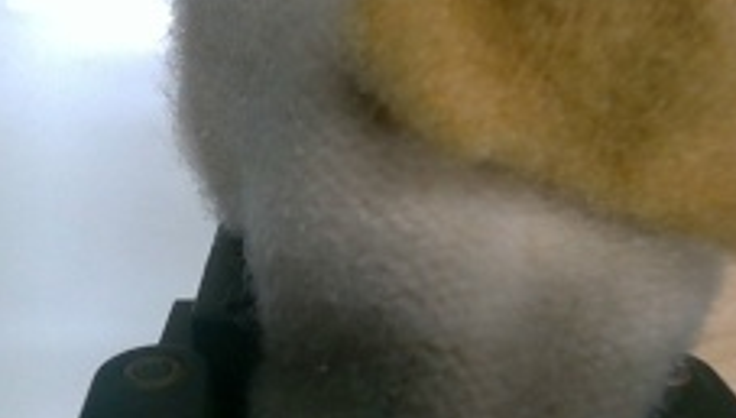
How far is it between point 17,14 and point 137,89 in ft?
0.154

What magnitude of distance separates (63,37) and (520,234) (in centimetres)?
23.0

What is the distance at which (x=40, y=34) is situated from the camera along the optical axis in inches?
9.59

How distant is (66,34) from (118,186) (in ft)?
0.184

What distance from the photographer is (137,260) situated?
0.246 metres

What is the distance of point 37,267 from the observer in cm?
23.6

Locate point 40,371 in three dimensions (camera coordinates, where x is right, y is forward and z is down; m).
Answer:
(-0.114, 0.233, 0.056)

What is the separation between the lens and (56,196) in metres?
0.240

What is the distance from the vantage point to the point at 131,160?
249mm

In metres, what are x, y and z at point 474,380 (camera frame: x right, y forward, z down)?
(0.009, 0.060, 0.015)

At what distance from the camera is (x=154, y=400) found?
70mm

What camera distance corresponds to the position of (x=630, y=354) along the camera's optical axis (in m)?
0.062

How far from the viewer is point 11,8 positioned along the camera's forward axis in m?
0.241

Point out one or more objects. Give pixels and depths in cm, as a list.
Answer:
- plush toy (474, 290): 5.9 cm
